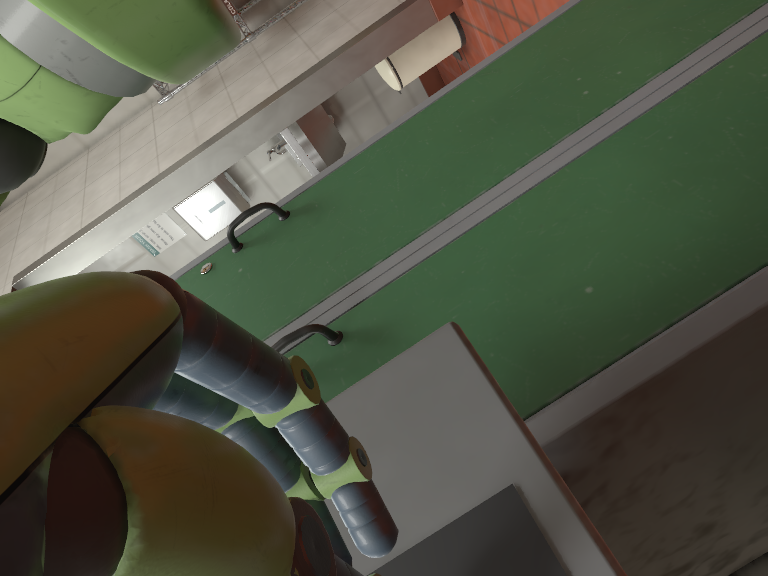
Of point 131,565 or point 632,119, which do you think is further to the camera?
point 632,119

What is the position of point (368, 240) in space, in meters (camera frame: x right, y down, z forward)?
(-0.021, -0.064, 0.810)

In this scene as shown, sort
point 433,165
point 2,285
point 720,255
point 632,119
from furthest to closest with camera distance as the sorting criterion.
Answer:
point 2,285, point 433,165, point 632,119, point 720,255

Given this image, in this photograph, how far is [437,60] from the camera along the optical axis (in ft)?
8.759

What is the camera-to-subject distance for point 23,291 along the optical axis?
9.5cm

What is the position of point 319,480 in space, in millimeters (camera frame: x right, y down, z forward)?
(-19, 58, 180)

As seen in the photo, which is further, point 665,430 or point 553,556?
point 665,430

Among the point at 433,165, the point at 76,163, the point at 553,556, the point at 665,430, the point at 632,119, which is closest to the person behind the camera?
the point at 553,556

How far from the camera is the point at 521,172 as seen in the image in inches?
29.55

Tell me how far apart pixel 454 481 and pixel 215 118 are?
100.36 inches

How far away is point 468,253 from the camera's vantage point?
27.81 inches

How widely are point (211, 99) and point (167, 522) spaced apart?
2.888 metres

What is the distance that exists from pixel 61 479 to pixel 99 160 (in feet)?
10.548

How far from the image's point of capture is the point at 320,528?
125 mm

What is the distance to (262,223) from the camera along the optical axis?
0.964 meters

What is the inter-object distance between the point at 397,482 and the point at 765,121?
0.585 m

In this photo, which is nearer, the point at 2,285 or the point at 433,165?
the point at 433,165

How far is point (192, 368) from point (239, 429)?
0.050 meters

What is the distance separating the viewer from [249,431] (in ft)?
0.597

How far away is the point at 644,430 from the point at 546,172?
36.0 centimetres

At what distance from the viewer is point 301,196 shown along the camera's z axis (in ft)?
3.147

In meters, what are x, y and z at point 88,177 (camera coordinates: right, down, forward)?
(-1.394, -0.521, 2.845)

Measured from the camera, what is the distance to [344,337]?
71.6 centimetres
